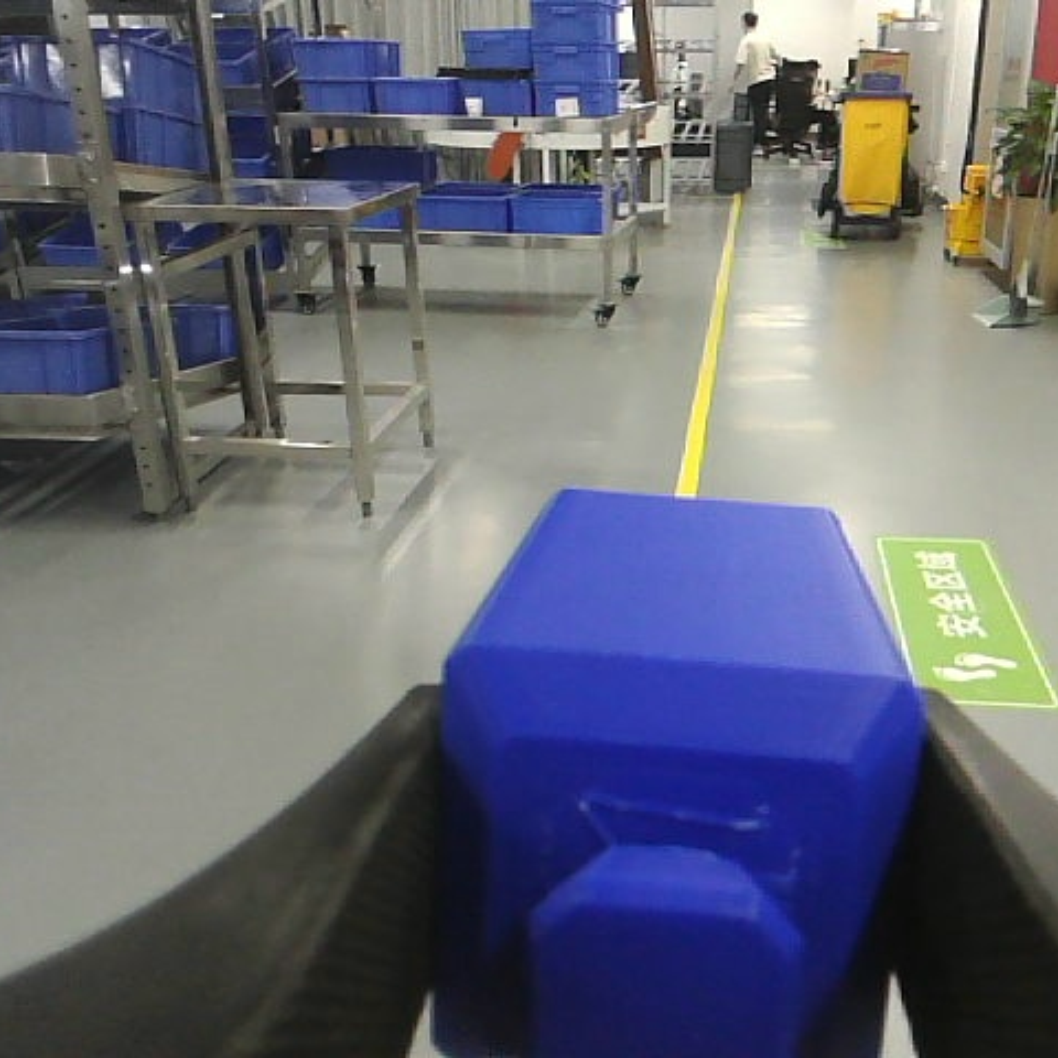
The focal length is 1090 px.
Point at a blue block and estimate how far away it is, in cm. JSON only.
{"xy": [677, 673], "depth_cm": 12.7}
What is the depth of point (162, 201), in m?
2.63
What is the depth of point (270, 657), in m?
2.15
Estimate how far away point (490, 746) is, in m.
0.11
